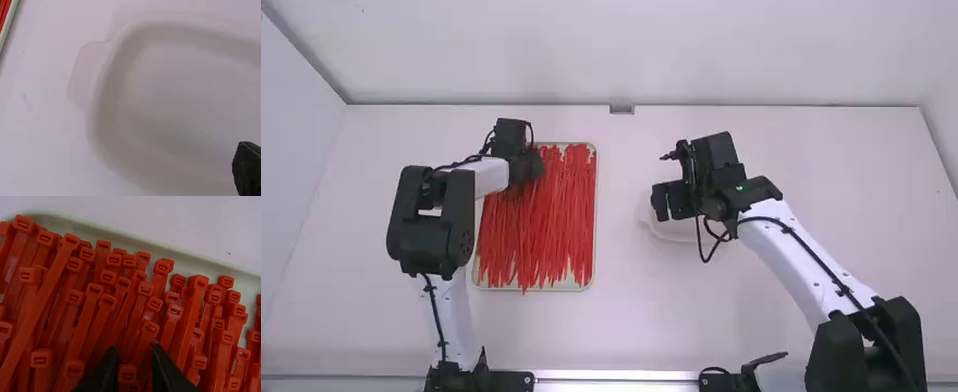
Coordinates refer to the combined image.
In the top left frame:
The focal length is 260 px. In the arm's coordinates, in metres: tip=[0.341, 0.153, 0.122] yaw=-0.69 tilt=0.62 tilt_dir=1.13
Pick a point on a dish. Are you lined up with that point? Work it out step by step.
Dish: pixel (203, 93)
Going straight down, the gripper lands at: (142, 123)
Offset right in the image ≈ 0.057 m
Offset up in the image ≈ 0.028 m
Image right, in the arm's axes = (cos(yaw), sin(yaw)) = (cos(-0.69), sin(-0.69)) = (0.771, -0.637)
Image up, in the arm's axes = (-sin(yaw), cos(yaw)) = (0.637, 0.771)
Move = offset right × image right + offset up × image up = 0.057 × (0.771, -0.637) + 0.028 × (0.637, 0.771) = (0.062, -0.015) m
Goal = tip + move = (0.341, 0.153) + (0.062, -0.015) = (0.403, 0.138) m
Length of the move = √(0.062² + (-0.015)²) = 0.064 m
Lined up (within 0.02 m)? 0.064 ≥ 0.02, so no
